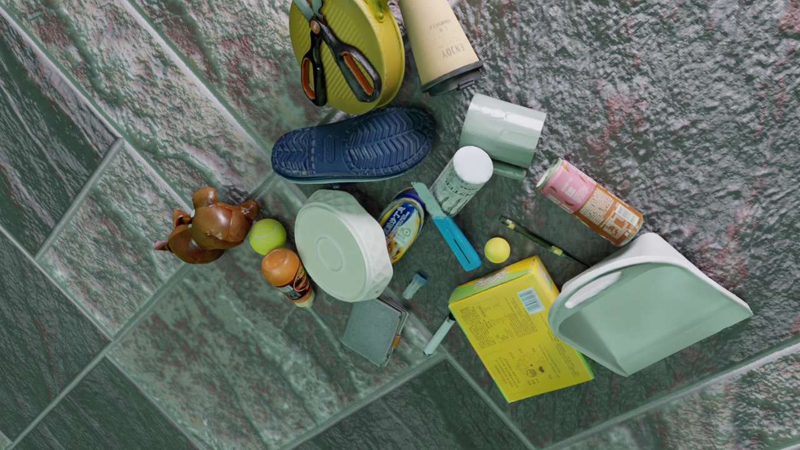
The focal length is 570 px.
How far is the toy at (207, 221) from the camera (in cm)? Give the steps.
Edge pixels: (216, 191), (181, 260)
Real size ≈ 13.9 cm
Size in the image = sqrt((216 - 181)^2 + (260 - 191)^2) = 77 px
Distance = focal length * real size / size in the image = 570 * 13.9 / 77 = 102.9 cm
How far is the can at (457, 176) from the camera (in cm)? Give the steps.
Edge pixels: (486, 152), (439, 204)
Real size ≈ 10.2 cm
Size in the image = sqrt((486 - 439)^2 + (204 - 152)^2) = 70 px
Distance = focal length * real size / size in the image = 570 * 10.2 / 70 = 83.1 cm
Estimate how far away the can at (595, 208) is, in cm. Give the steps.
Edge pixels: (546, 170), (636, 234)
Real size ≈ 15.7 cm
Size in the image = sqrt((636 - 546)^2 + (234 - 170)^2) = 110 px
Distance = focal length * real size / size in the image = 570 * 15.7 / 110 = 81.4 cm
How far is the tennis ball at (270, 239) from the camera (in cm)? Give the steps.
Edge pixels: (248, 237), (286, 237)
Real size ≈ 6.8 cm
Size in the image = 286 - 248 = 38 px
Distance = focal length * real size / size in the image = 570 * 6.8 / 38 = 102.0 cm
